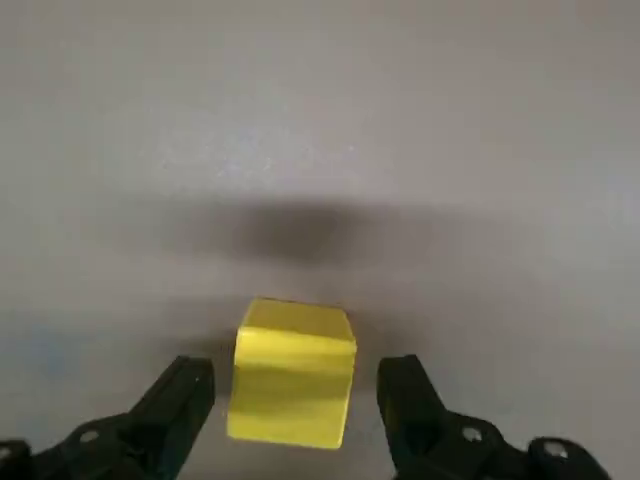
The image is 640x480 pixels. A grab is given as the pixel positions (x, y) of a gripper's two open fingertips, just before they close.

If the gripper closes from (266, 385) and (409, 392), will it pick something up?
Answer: No

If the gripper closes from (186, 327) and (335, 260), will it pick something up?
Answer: No

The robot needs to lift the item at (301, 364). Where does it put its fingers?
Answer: [[218, 352], [364, 367]]

